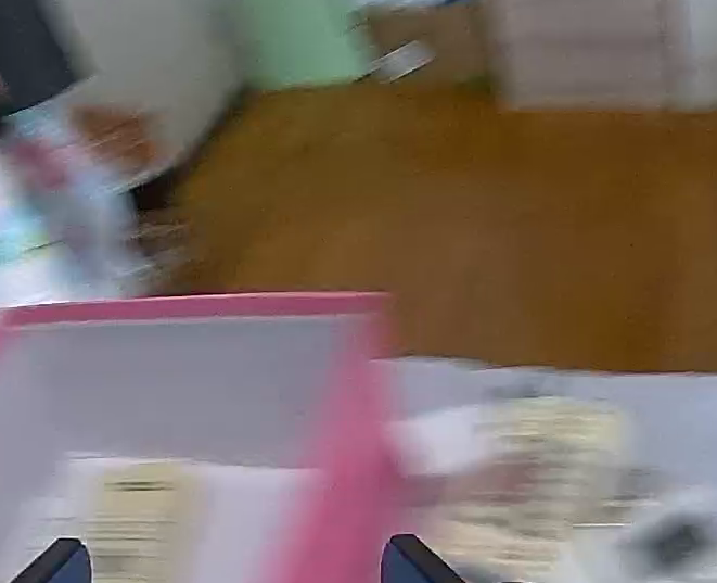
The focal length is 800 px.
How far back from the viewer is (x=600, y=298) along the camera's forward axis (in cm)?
146.2

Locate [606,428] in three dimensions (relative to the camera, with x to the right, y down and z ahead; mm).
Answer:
(111, 57, 342)

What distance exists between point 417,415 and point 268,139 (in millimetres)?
1941

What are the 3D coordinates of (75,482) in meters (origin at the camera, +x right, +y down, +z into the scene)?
(-0.161, 0.109, 0.434)

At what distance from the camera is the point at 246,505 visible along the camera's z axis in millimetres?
402

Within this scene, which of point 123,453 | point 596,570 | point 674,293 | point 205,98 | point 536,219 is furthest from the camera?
point 205,98

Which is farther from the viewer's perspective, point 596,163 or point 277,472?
point 596,163

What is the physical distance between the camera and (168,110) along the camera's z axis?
7.116ft

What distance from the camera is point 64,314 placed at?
1.285ft

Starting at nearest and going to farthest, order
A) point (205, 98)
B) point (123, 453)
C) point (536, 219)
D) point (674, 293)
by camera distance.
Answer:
point (123, 453) → point (674, 293) → point (536, 219) → point (205, 98)

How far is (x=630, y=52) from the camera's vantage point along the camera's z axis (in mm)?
1888

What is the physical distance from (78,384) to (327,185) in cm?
160.8

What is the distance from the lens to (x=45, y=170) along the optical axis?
1.205m

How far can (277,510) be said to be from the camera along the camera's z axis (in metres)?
0.394

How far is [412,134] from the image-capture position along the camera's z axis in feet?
6.903

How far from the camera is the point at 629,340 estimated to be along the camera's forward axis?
1.360 meters

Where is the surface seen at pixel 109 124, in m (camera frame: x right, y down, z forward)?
(-0.543, -0.381, 1.717)

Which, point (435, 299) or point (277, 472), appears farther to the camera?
point (435, 299)

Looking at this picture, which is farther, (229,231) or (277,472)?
(229,231)

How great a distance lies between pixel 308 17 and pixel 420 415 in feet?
7.151

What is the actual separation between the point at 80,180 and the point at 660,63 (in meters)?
1.411

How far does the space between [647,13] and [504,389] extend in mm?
1680

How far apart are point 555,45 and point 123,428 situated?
1.788 metres
